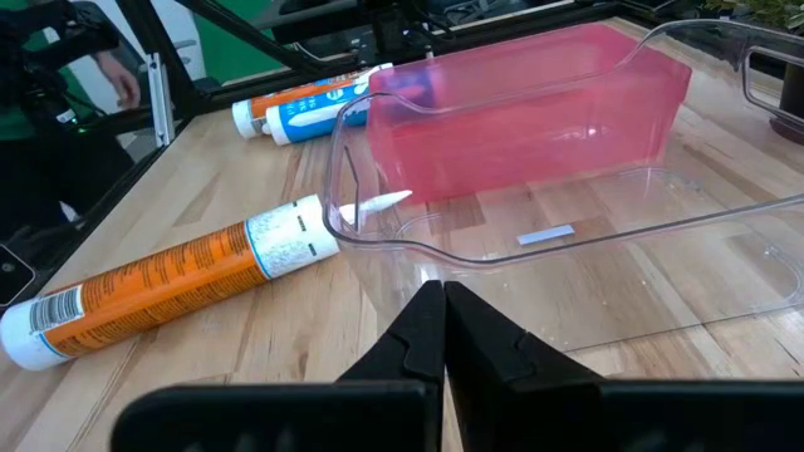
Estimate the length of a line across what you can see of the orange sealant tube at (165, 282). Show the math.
True size: about 4.5 cm
Edges: (155, 254), (177, 315)
Size in pixels = sqrt((177 - 155)^2 + (315 - 254)^2) = 65 px
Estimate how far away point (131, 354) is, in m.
0.277
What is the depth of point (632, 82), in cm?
29.0
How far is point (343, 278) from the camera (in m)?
0.297
